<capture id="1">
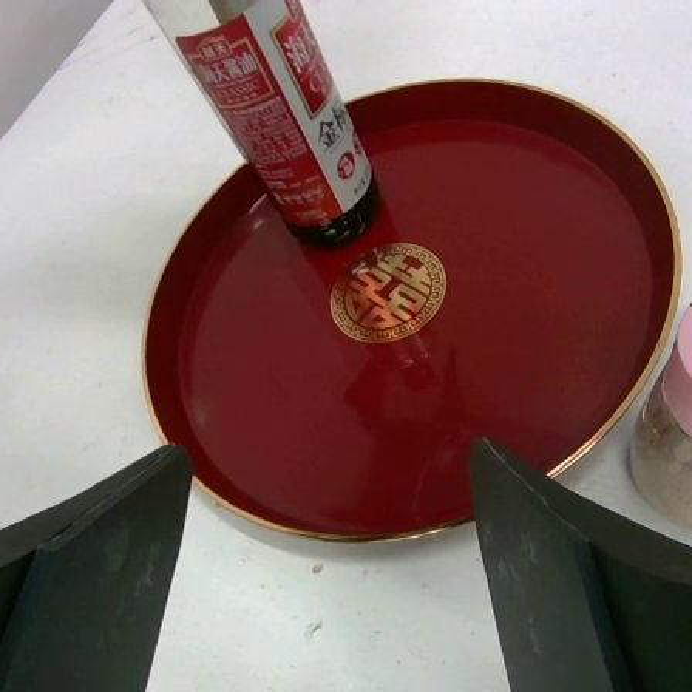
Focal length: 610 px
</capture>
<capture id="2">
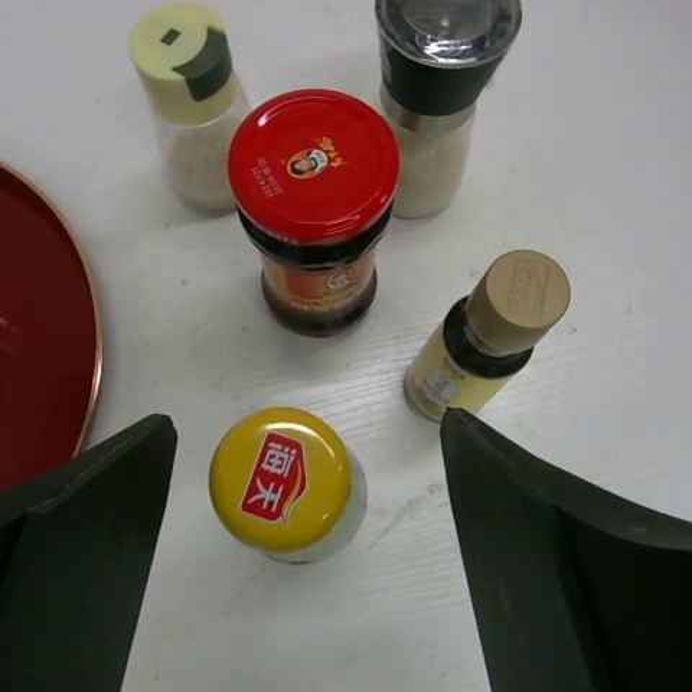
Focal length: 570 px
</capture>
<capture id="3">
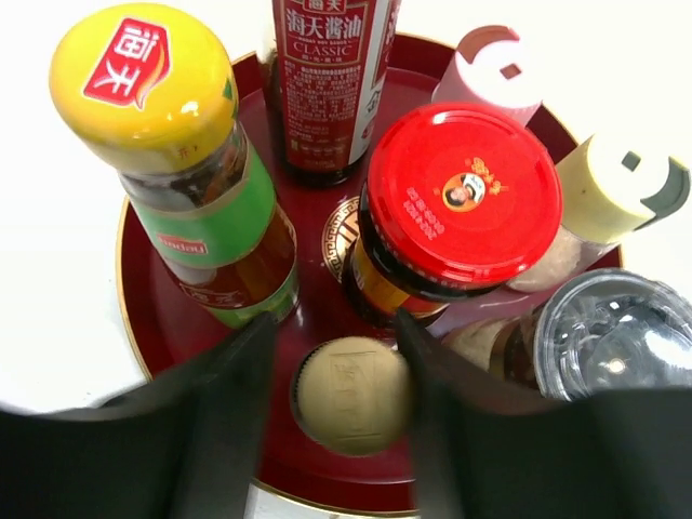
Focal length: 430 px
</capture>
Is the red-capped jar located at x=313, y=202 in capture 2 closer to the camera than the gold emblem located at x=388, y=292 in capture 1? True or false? True.
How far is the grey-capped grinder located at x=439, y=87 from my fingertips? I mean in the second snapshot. 17.5 cm.
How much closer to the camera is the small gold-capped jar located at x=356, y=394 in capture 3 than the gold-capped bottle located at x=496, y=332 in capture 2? 8.7 cm.
